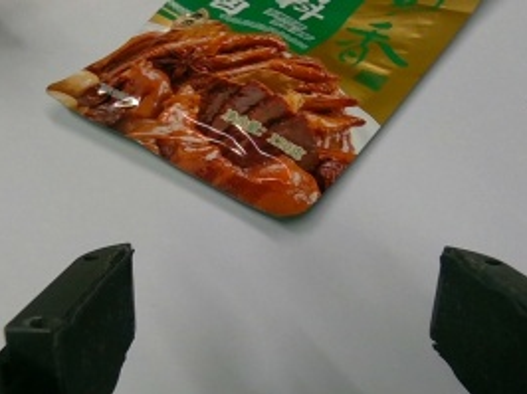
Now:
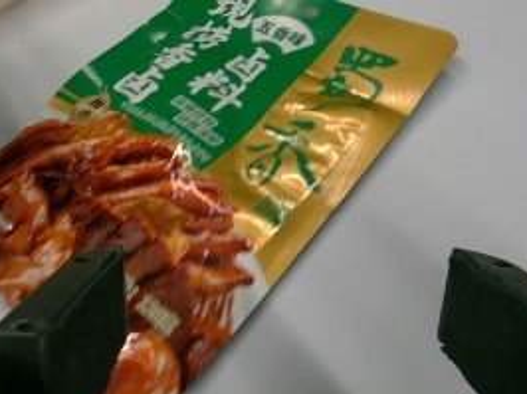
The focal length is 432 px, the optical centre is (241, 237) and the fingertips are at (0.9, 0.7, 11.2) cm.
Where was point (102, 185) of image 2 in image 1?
[215, 66]
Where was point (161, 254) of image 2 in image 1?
[282, 105]
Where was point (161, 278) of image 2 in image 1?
[284, 121]
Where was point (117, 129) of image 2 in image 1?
[220, 32]
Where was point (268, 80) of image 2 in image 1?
[343, 0]
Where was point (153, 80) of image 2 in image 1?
[243, 0]
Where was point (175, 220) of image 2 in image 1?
[288, 84]
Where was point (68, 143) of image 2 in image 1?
[177, 41]
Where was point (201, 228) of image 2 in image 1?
[311, 90]
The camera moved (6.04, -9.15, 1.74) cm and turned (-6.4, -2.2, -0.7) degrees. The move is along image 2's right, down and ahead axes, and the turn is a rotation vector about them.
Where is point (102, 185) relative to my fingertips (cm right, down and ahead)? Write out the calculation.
Match in image 1: (215, 66)
Lens distortion: small
With the camera's turn undone = (215, 66) rotated by (6.4, 2.2, 0.7) degrees = (233, 7)
Parallax in y = 7 − 185 = -178 px
Pixels from centre = 7 − 237 = -230 px
Depth = (focal length × move down − pixels from centre × move ahead) / parallax = (432 × (-9.15) − (-230) × 1.74) / (-178) = (-3952.8 − (-400.2)) / (-178) = -3552.6 / (-178) = 20.0 cm
Right of the camera = (x − centre x) × depth / focal length = (102 − 241) × 20.0 / 432 = -6.4 cm
Down from the camera = (y − centre y) × depth / focal length = (185 − 237) × 20.0 / 432 = -2.4 cm
Offset = (right, down, depth) − fingertips = (-6.4, -2.4, 20.0) − (0.9, 0.7, 11.2) = (-7.3, -3.1, 8.8) cm
Between the fingers? no
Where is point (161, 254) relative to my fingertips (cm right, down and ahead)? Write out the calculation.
Match in image 1: (282, 105)
Lens distortion: small
With the camera's turn undone = (282, 105) rotated by (6.4, 2.2, 0.7) degrees = (303, 50)
Parallax in y = 50 − 254 = -204 px
Pixels from centre = 50 − 237 = -187 px
Depth = (focal length × move down − pixels from centre × move ahead) / parallax = (432 × (-9.15) − (-187) × 1.74) / (-204) = (-3952.8 − (-325.38)) / (-204) = -3627.42 / (-204) = 17.8 cm
Right of the camera = (x − centre x) × depth / focal length = (161 − 241) × 17.8 / 432 = -3.3 cm
Down from the camera = (y − centre y) × depth / focal length = (254 − 237) × 17.8 / 432 = 0.7 cm
Offset = (right, down, depth) − fingertips = (-3.3, 0.7, 17.8) − (0.9, 0.7, 11.2) = (-4.2, 0.0, 6.6) cm
Between the fingers? no
